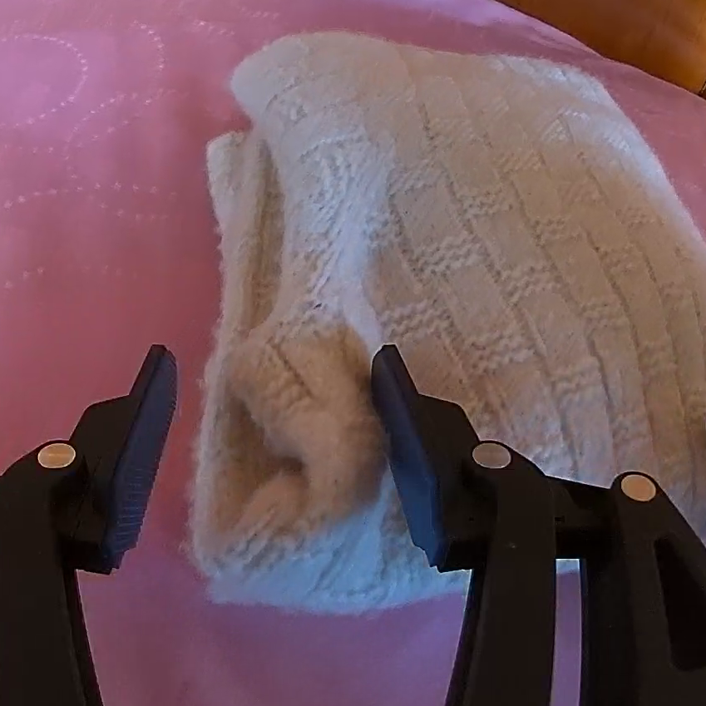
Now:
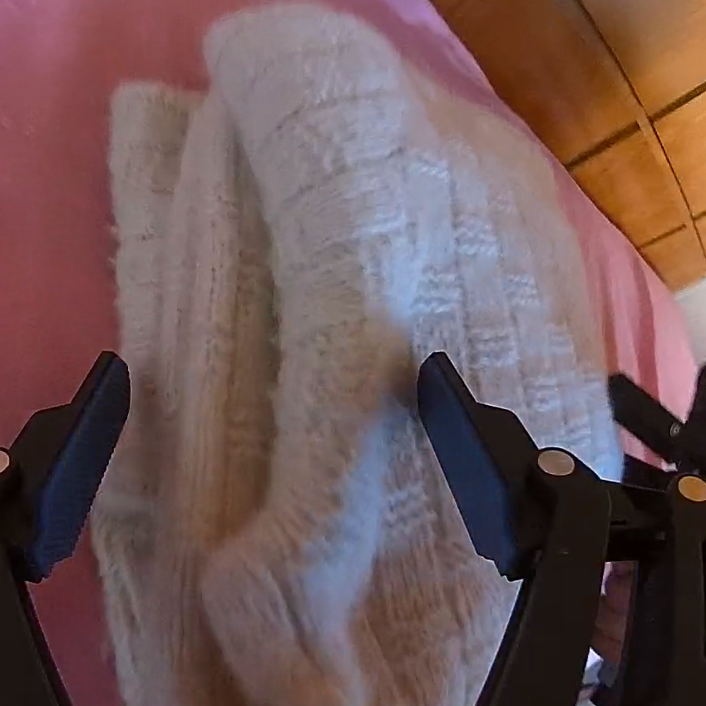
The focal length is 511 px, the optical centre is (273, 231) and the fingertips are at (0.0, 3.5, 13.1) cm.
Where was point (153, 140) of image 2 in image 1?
[236, 168]
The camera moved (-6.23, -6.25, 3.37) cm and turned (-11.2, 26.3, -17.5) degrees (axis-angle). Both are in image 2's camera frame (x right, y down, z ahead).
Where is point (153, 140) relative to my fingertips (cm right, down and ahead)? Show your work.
In image 1: (236, 168)
Lens distortion: small
Without the rotation = (236, 168) rotated by (11.2, -26.3, 17.5) degrees = (12, -6)
Shift in y = -6 - 140 = -146 px
Pixels from centre = -6 - 231 = -237 px
Depth = (focal length * move down - pixels from centre * move ahead) / shift = (511 * (-6.25) - (-237) * 3.37) / (-146) = (-3193.75 - (-798.69)) / (-146) = -2395.06 / (-146) = 16.4 cm
Right of the camera ~ -4.0 cm
Down from the camera ~ -3.0 cm
Offset = (right, down, depth) - fingertips = (-4.0, -3.0, 16.4) - (0.0, 3.5, 13.1) = (-4.0, -6.5, 3.3) cm
Between the fingers? no
